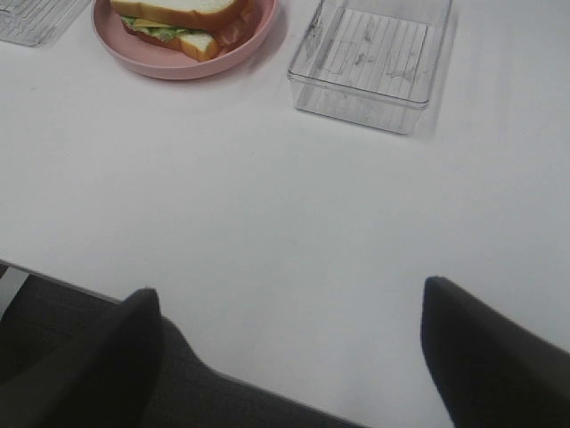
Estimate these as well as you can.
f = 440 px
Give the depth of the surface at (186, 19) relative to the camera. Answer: About 46.0 cm.
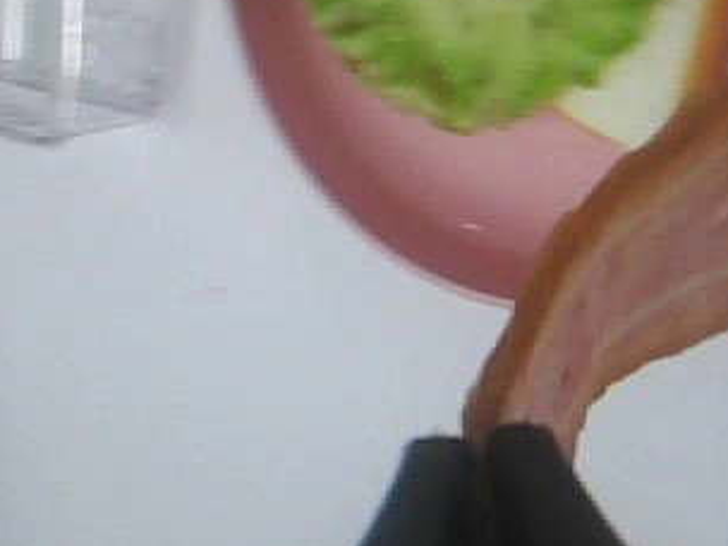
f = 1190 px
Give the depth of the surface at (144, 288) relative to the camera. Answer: About 44.8 cm.
